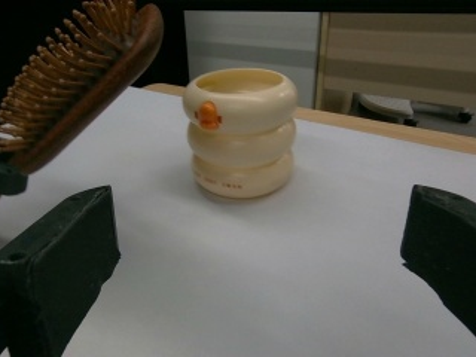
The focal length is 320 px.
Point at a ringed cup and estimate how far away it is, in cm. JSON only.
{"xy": [240, 134], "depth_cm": 26.4}
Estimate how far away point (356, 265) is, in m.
0.230
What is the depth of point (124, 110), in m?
0.518
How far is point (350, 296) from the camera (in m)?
0.209
